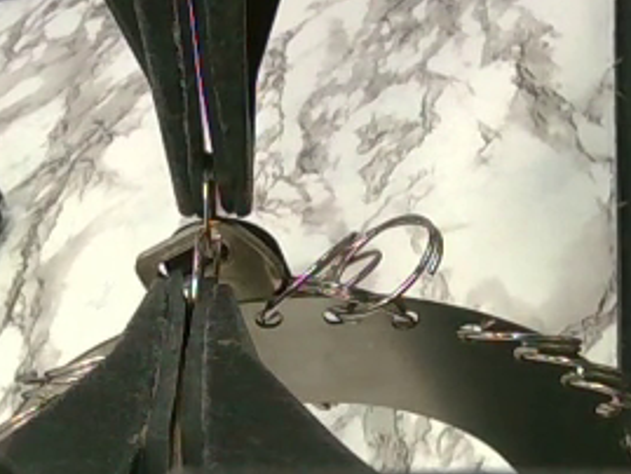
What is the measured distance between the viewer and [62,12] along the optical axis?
770 mm

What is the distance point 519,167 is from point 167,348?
1.163ft

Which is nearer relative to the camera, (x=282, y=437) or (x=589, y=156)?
(x=282, y=437)

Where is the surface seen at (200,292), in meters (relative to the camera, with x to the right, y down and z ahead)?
(-0.018, 0.008, 0.142)

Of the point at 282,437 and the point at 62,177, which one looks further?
the point at 62,177

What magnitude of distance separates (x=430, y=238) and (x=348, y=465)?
0.35 metres

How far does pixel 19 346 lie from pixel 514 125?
0.901 feet

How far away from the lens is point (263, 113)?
551 mm

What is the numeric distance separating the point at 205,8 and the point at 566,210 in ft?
1.00

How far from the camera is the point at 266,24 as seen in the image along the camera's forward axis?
0.574ft

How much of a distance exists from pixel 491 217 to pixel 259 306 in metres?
0.28

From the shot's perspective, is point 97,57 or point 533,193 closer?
point 533,193

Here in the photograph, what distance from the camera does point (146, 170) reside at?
1.784 feet

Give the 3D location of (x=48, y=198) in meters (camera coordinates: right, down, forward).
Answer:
(-0.166, -0.024, 0.555)

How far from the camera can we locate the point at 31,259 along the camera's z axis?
51.4 cm

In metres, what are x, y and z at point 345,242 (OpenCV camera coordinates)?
(0.014, 0.002, 0.440)

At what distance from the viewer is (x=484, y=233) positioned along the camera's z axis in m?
0.42

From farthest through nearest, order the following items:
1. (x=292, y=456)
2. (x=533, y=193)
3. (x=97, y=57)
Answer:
(x=97, y=57) → (x=533, y=193) → (x=292, y=456)

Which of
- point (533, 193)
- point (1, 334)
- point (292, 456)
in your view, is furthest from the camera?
point (1, 334)

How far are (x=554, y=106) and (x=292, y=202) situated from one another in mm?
141

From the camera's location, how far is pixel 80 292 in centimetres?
47.8

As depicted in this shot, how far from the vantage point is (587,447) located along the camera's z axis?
167 mm

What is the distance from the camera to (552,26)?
52.4 cm
